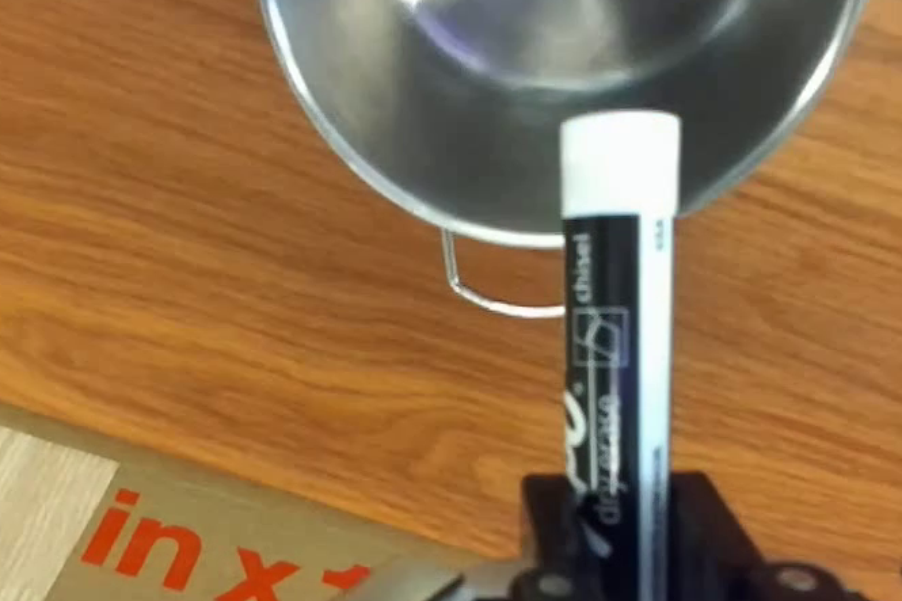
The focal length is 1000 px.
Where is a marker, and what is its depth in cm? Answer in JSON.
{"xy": [616, 143], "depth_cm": 15.3}
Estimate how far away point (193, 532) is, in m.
0.32
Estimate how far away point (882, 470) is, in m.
0.30
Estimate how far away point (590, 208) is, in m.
0.16
